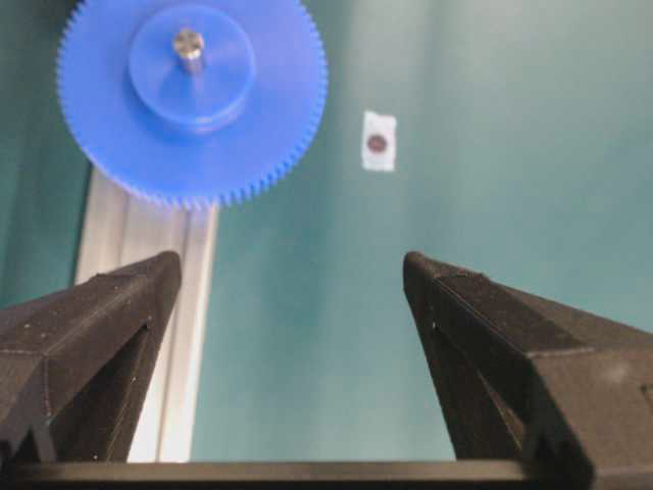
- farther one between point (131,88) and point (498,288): Point (131,88)
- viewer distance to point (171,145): 30.2 centimeters
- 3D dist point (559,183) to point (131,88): 24.4 centimeters
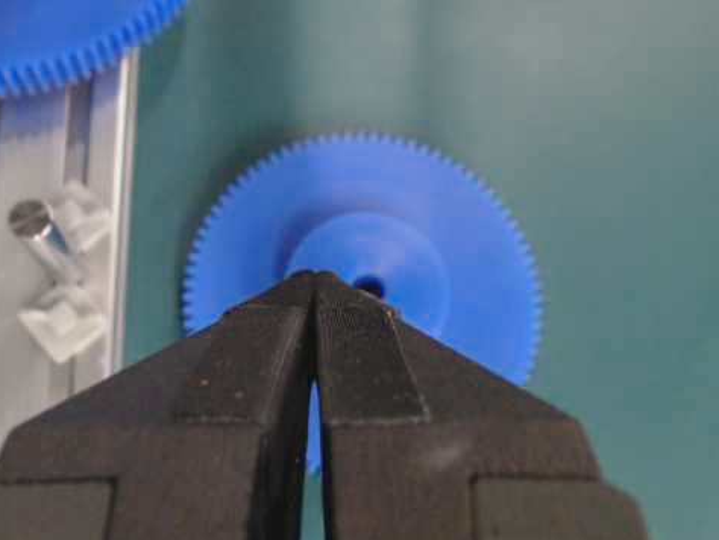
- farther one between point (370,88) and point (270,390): Point (370,88)
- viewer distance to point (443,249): 33.4 centimeters
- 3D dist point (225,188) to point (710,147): 19.0 centimeters
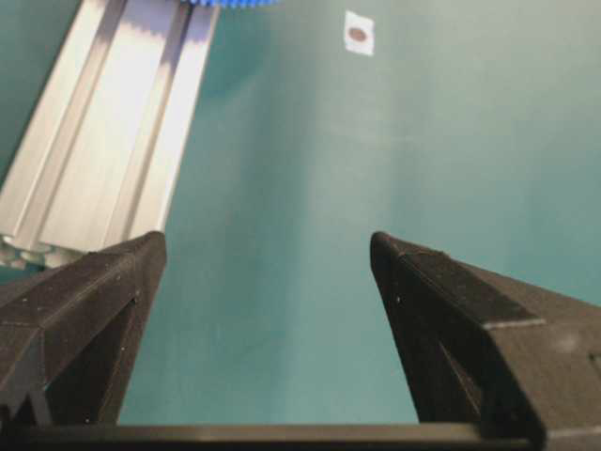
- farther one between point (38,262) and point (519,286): Point (38,262)
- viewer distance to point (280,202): 29.4 centimeters
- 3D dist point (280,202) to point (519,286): 18.5 centimeters
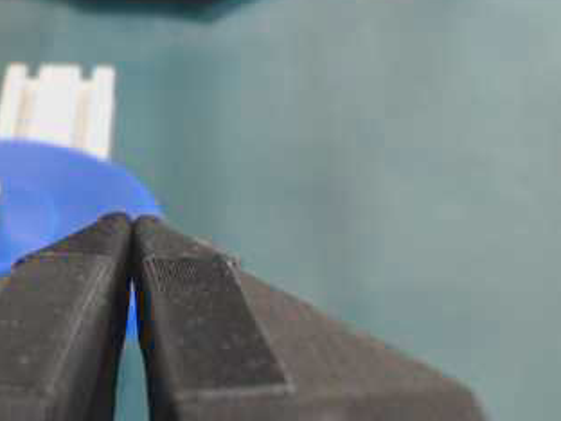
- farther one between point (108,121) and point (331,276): Point (108,121)
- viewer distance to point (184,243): 14.5 centimeters
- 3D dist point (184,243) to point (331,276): 42.1 centimeters
